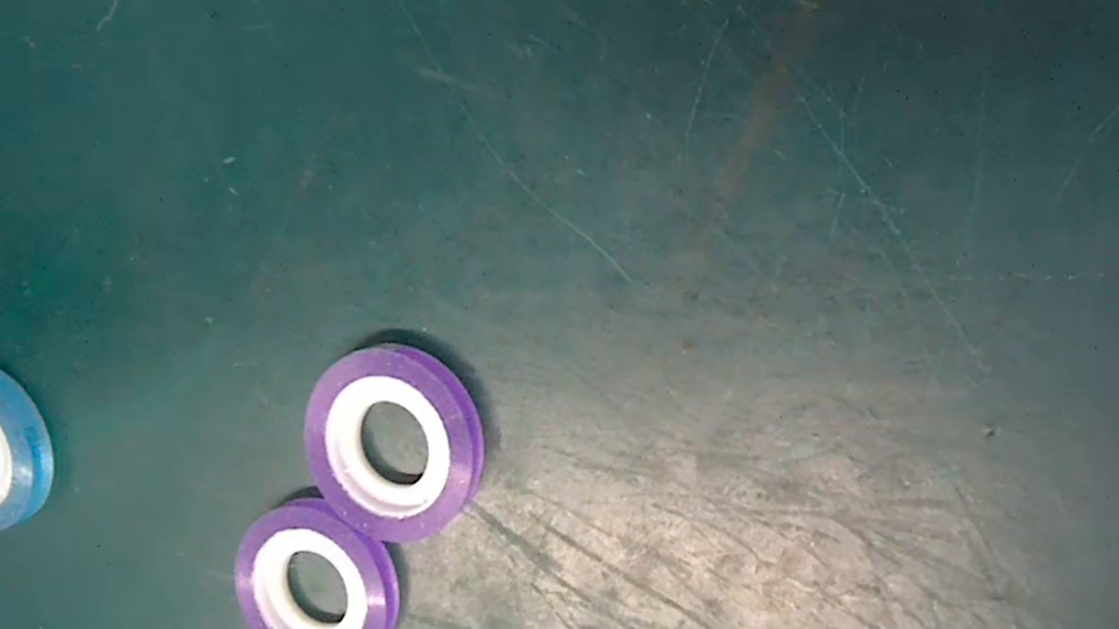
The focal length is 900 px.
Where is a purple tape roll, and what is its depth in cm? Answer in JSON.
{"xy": [390, 373], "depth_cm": 25.4}
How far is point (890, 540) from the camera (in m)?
0.235
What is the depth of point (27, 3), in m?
0.265
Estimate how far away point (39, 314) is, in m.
0.289
